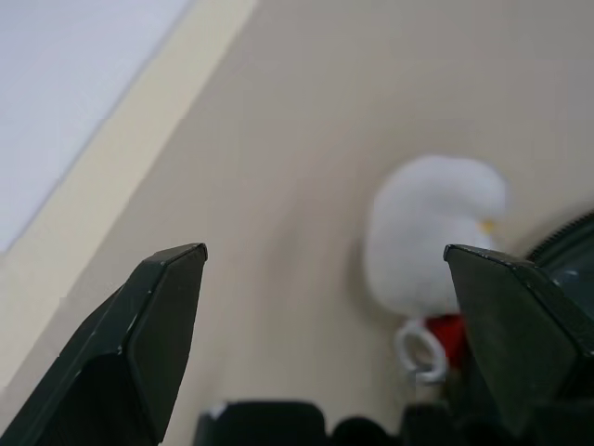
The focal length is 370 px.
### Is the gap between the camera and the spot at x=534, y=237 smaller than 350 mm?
yes

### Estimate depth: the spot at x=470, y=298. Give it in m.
0.091 m

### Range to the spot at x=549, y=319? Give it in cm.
6.5 cm

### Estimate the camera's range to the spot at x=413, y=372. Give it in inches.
5.7 in

